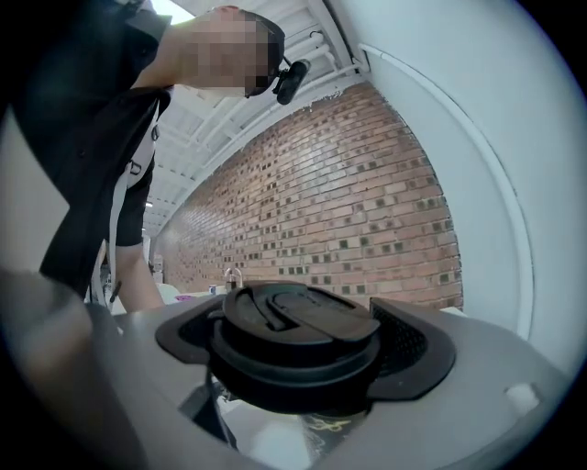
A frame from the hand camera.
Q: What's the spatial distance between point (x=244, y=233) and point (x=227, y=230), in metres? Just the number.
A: 0.290
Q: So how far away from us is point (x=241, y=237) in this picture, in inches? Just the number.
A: 46.8
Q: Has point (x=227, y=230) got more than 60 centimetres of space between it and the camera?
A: yes
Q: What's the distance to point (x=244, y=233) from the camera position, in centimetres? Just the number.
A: 117.6
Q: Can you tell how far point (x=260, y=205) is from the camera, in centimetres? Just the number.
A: 112.5
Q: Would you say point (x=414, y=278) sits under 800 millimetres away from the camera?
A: yes
